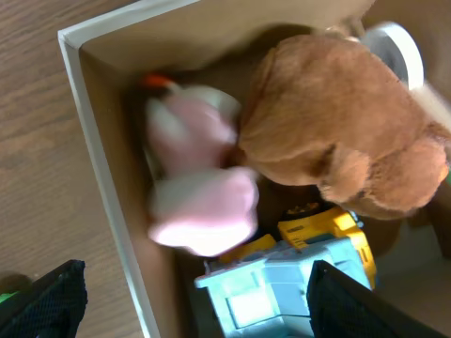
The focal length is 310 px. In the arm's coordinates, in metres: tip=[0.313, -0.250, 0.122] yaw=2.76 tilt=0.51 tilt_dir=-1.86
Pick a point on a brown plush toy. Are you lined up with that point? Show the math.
Brown plush toy: pixel (338, 132)
Where the gripper would land: (196, 239)
Offset right in the picture: about 0.064 m
Offset up in the picture: about 0.053 m
Picture right, in the arm's axes = (cos(yaw), sin(yaw)) = (cos(2.76), sin(2.76)) = (-0.928, 0.372)
Picture up, in the arm's axes = (-sin(yaw), cos(yaw)) = (-0.372, -0.928)
Move = offset right * picture right + offset up * picture up = 0.064 * (-0.928, 0.372) + 0.053 * (-0.372, -0.928) = (-0.079, -0.025) m
Goal = tip + move = (0.313, -0.250) + (-0.079, -0.025) = (0.234, -0.275) m
Length of the move = sqrt((-0.079)^2 + (-0.025)^2) = 0.083 m
Lined up (within 0.02 m)? 0.083 >= 0.02, so no
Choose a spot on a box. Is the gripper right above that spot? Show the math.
Box: pixel (159, 34)
Where the gripper would land: (196, 239)
Offset right in the picture: about -0.020 m
Offset up in the picture: about 0.106 m
Picture right, in the arm's axes = (cos(yaw), sin(yaw)) = (cos(2.76), sin(2.76)) = (-0.928, 0.372)
Picture up, in the arm's axes = (-sin(yaw), cos(yaw)) = (-0.372, -0.928)
Move = offset right * picture right + offset up * picture up = -0.020 * (-0.928, 0.372) + 0.106 * (-0.372, -0.928) = (-0.021, -0.106) m
Goal = tip + move = (0.313, -0.250) + (-0.021, -0.106) = (0.292, -0.356) m
Length of the move = sqrt((-0.021)^2 + (-0.106)^2) = 0.108 m
Lined up (within 0.02 m)? 0.108 >= 0.02, so no
